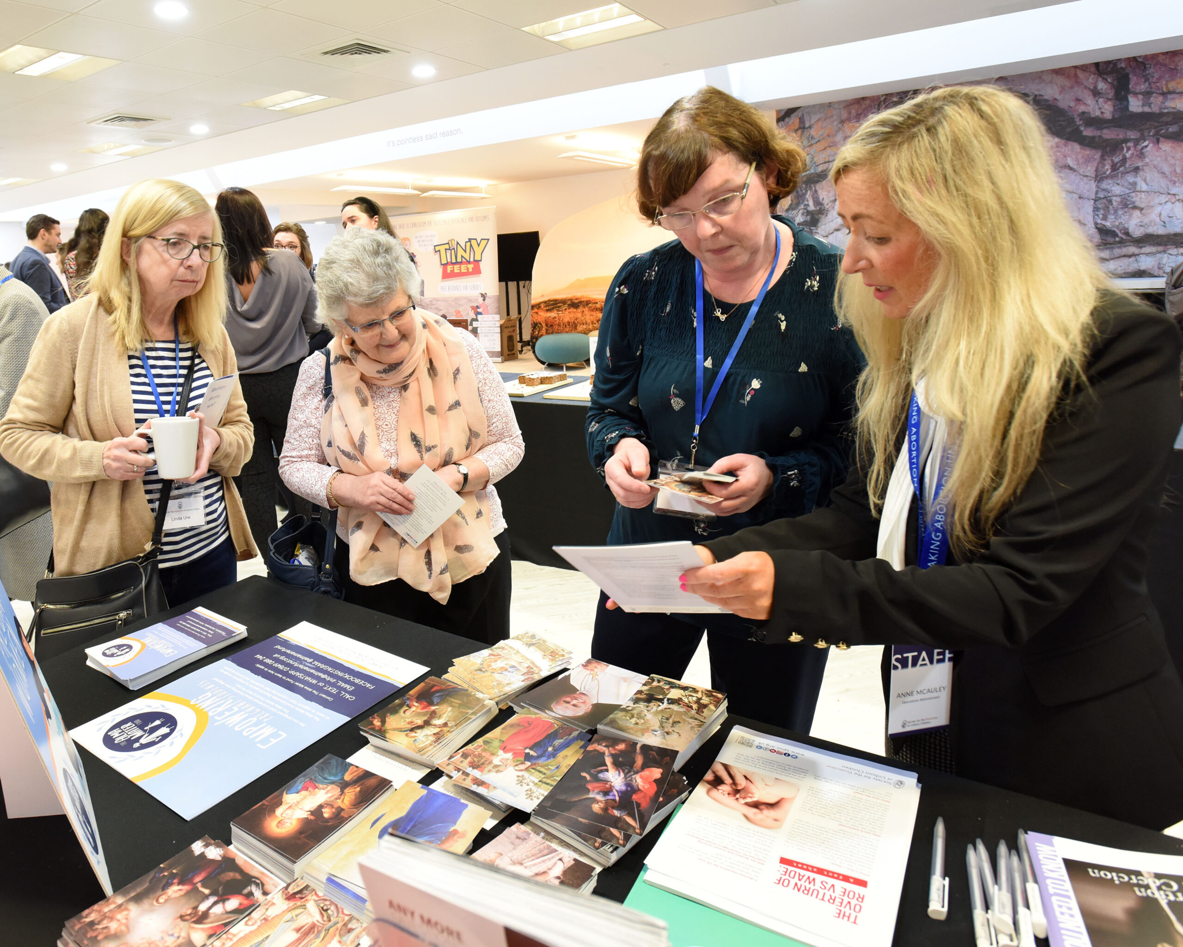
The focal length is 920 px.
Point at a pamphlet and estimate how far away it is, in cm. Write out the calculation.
Position in the image: (241, 714)
Endpoints: (110, 764), (419, 664)
Size in the image = √((419 − 110)² + (764 − 664)²) = 325 px
Actual size ≈ 38.8 cm
Depth = focal length × actual size ÷ size in the image = 920 × 38.8 ÷ 325 = 109.8 cm
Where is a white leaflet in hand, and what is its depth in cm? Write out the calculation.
Position in the image: (641, 574)
Endpoints: (555, 551), (725, 610)
Size in the image = √((725 − 555)² + (610 − 551)²) = 180 px
Actual size ≈ 18.1 cm
Depth = focal length × actual size ÷ size in the image = 920 × 18.1 ÷ 180 = 92.5 cm
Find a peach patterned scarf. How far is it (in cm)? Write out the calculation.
Position in the image: (420, 443)
Endpoints: (415, 313), (432, 597)
Size in the image = √((432 − 415)² + (597 − 313)²) = 285 px
Actual size ≈ 46.4 cm
Depth = focal length × actual size ÷ size in the image = 920 × 46.4 ÷ 285 = 149.8 cm
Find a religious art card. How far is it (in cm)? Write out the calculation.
Position in the image: (311, 808)
Endpoints: (253, 837), (385, 777)
Size in the image = √((385 − 253)² + (837 − 777)²) = 145 px
Actual size ≈ 14.1 cm
Depth = focal length × actual size ÷ size in the image = 920 × 14.1 ÷ 145 = 89.5 cm
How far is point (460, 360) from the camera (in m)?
1.560
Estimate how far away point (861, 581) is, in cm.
90.6
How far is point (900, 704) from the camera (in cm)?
104.4
